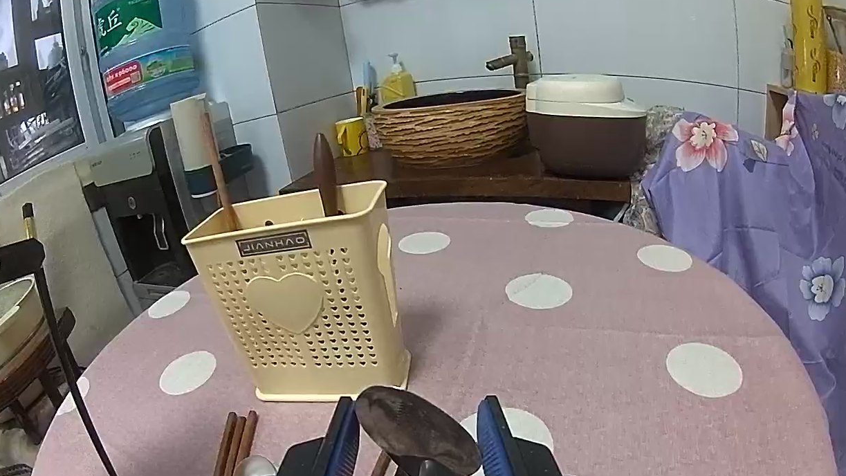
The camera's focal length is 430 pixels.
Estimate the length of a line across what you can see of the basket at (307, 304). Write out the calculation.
Real size ~ 16.7 cm
Edge pixels: (281, 195), (315, 400)
Size in the image = sqrt((315 - 281)**2 + (400 - 195)**2) = 208 px
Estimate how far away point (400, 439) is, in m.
0.111
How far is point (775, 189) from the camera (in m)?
0.562
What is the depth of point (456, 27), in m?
1.036
